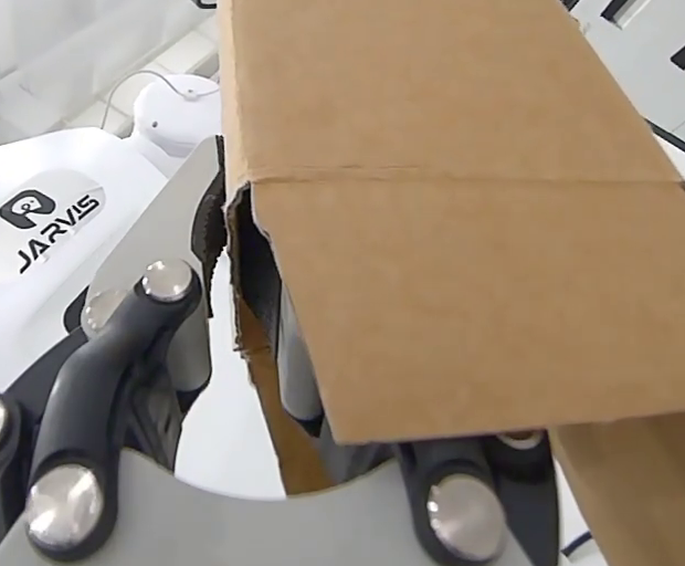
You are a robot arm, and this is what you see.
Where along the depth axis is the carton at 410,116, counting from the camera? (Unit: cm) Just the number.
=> 9.4
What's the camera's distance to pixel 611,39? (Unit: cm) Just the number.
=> 84.8
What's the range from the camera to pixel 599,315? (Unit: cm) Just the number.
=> 8.6
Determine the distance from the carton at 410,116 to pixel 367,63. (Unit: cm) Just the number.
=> 1.4
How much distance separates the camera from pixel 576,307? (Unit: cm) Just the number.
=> 8.6
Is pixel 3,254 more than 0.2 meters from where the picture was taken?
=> Yes.
